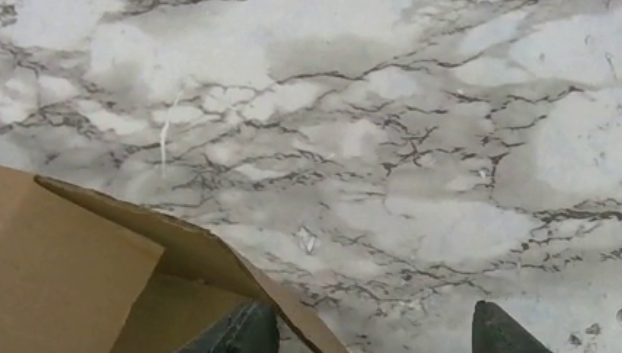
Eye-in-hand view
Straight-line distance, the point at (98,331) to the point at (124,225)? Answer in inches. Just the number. 1.2
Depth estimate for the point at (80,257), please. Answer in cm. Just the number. 17.9
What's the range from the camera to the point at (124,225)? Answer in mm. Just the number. 184
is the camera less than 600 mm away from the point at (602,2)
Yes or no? yes
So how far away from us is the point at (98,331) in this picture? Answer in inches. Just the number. 7.0
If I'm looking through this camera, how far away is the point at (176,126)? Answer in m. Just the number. 0.286
